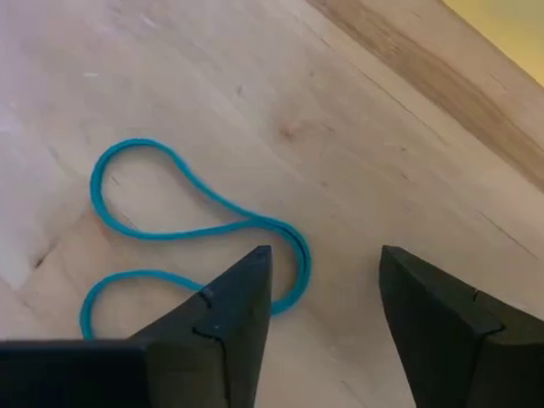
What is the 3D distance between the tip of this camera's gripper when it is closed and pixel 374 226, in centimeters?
2.3

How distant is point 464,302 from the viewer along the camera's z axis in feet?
0.226

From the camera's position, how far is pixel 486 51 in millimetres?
87

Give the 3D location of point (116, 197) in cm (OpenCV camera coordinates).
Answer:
(-4.1, -0.2, 10.1)

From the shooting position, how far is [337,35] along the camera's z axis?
0.093 metres

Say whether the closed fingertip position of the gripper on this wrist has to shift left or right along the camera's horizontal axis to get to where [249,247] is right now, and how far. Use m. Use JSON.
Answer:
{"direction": "left", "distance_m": 0.024}

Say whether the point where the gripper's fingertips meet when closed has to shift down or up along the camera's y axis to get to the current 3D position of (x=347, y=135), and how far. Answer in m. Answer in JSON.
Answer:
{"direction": "up", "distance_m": 0.035}

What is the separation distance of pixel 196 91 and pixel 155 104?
12 millimetres

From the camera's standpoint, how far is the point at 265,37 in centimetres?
9.5

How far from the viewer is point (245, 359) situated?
0.073m

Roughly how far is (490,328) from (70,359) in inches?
2.38

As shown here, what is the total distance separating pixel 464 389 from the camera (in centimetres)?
6.3

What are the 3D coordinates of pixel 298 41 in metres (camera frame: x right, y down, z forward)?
(0.007, -0.042, 0.094)

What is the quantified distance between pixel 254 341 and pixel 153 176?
0.050 meters

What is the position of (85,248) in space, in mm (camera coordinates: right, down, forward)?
(-48, 12, 99)

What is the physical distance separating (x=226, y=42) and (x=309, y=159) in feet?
0.123

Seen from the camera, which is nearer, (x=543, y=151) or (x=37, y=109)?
(x=543, y=151)

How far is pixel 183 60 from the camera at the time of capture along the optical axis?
0.098 meters

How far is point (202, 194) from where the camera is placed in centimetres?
9.8

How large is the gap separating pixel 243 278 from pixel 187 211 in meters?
0.027

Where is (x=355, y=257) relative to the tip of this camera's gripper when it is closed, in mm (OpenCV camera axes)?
(3, -5, -16)

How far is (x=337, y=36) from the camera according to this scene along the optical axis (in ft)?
0.304

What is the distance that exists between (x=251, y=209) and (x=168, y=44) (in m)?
0.049
